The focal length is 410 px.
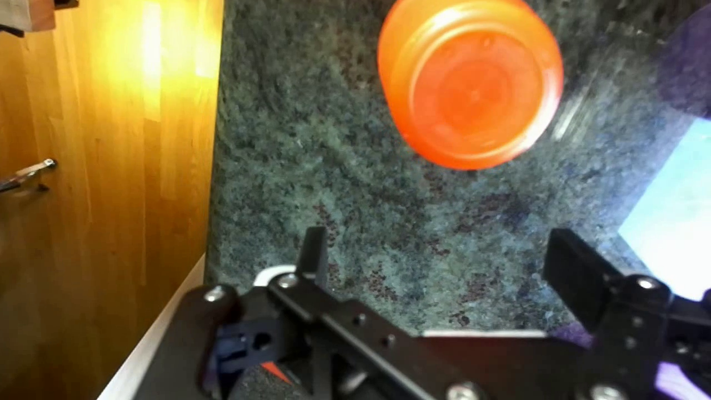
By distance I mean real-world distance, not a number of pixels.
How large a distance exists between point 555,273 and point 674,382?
221 mm

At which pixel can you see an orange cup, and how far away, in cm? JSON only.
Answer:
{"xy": [477, 95], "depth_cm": 13.5}

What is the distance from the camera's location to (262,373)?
0.35m

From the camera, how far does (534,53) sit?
5.02 inches

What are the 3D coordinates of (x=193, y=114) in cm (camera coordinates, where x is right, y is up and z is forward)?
(-50.8, 26.8, 125.5)

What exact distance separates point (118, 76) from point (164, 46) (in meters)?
0.19

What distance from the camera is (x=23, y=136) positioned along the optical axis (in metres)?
1.36

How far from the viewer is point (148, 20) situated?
1130 millimetres

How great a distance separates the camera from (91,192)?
144.8 centimetres

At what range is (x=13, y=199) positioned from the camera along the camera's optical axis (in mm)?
1505

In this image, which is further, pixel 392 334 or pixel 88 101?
pixel 88 101

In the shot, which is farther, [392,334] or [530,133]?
[530,133]

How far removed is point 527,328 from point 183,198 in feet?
4.39

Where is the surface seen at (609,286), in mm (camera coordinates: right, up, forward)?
(75, -25, 121)

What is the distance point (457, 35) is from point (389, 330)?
0.300ft

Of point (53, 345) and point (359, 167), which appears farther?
point (53, 345)

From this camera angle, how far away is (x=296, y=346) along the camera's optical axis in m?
0.12

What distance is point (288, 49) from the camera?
21.6 centimetres
